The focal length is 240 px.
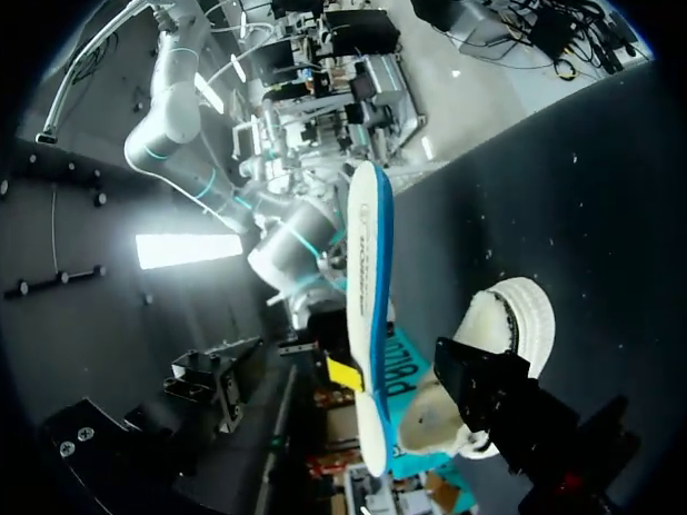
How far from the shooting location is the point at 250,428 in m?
2.882

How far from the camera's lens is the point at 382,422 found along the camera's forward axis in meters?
0.131

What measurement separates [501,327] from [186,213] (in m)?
3.708

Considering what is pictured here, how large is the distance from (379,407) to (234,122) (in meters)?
5.571

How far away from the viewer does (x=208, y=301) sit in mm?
3270

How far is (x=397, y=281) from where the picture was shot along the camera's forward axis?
2.194ft

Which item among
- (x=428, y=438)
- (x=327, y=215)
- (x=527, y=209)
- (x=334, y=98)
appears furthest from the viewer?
(x=334, y=98)

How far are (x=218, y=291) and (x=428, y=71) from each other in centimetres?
408.5

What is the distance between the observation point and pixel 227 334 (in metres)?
3.609

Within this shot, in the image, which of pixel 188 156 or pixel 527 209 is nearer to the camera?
pixel 527 209

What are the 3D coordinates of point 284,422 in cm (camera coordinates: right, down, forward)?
(-103.5, 280.2, 322.1)

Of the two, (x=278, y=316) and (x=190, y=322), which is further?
(x=278, y=316)

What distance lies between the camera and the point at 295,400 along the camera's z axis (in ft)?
12.573

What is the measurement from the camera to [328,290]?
14.76 inches

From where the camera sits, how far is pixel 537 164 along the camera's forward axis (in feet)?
0.380

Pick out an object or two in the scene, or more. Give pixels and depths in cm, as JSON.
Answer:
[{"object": "shoe", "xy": [504, 323], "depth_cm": 13.7}, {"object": "insole", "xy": [370, 312], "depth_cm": 13.0}]

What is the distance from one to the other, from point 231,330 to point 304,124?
3.743 meters

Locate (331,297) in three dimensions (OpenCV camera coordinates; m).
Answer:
(-0.018, 0.061, 0.355)
